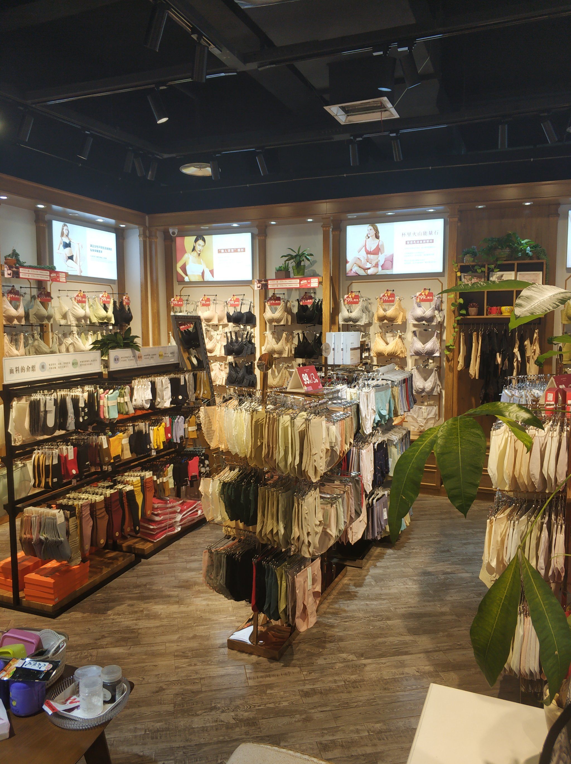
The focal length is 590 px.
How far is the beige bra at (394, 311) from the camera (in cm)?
572.4
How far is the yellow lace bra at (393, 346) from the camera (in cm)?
552.1
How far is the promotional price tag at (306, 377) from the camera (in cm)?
298.3
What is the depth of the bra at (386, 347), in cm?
552.1
